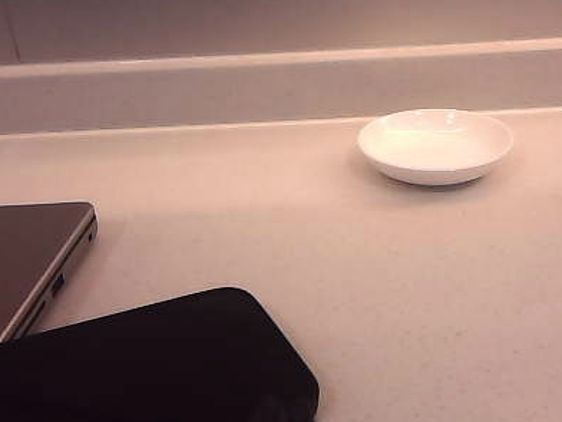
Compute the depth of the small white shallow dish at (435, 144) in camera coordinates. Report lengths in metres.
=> 0.438 m
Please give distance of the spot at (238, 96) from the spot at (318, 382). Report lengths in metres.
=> 0.300 m
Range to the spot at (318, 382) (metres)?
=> 0.264 m
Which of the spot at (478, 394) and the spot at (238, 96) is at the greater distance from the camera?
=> the spot at (238, 96)
